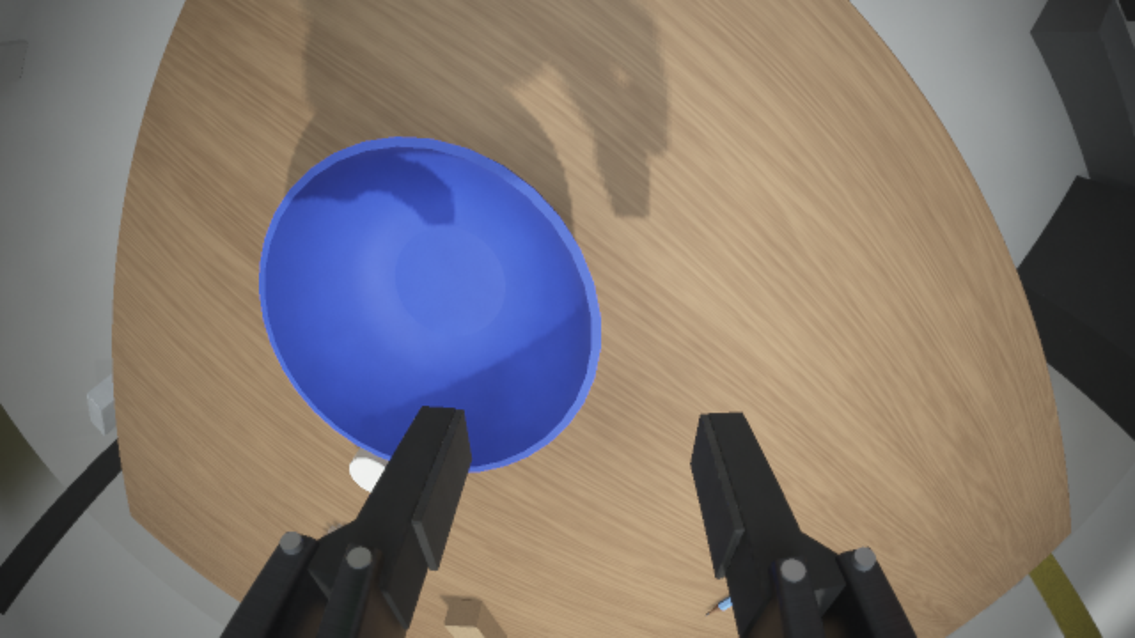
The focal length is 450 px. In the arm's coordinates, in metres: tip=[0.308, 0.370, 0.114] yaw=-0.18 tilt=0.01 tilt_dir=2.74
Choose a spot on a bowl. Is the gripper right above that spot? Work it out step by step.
Bowl: pixel (430, 298)
Going straight down, the gripper lands at: (585, 351)
Offset right in the picture ≈ -0.070 m
Offset up in the picture ≈ 0.003 m
Picture right, in the arm's axes = (cos(yaw), sin(yaw)) = (cos(-0.18), sin(-0.18)) = (0.984, -0.179)
Picture up, in the arm's axes = (-sin(yaw), cos(yaw)) = (0.179, 0.984)
Move = offset right × picture right + offset up × picture up = -0.070 × (0.984, -0.179) + 0.003 × (0.179, 0.984) = (-0.068, 0.015) m
Target = tip + move = (0.308, 0.370) + (-0.068, 0.015) = (0.240, 0.385) m
Length of the move = √((-0.068)² + 0.015²) = 0.070 m
Lined up (within 0.02 m)? 0.070 ≥ 0.02, so no
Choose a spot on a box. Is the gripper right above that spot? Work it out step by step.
Box: pixel (470, 621)
Going straight down, the gripper lands at: (585, 351)
Offset right in the picture ≈ -0.084 m
Offset up in the picture ≈ -0.255 m
Picture right, in the arm's axes = (cos(yaw), sin(yaw)) = (cos(-0.18), sin(-0.18)) = (0.984, -0.179)
Picture up, in the arm's axes = (-sin(yaw), cos(yaw)) = (0.179, 0.984)
Move = offset right × picture right + offset up × picture up = -0.084 × (0.984, -0.179) + (-0.255) × (0.179, 0.984) = (-0.128, -0.236) m
Target = tip + move = (0.308, 0.370) + (-0.128, -0.236) = (0.180, 0.134) m
Length of the move = √((-0.128)² + (-0.236)²) = 0.268 m
Lined up (within 0.02 m)? 0.268 ≥ 0.02, so no
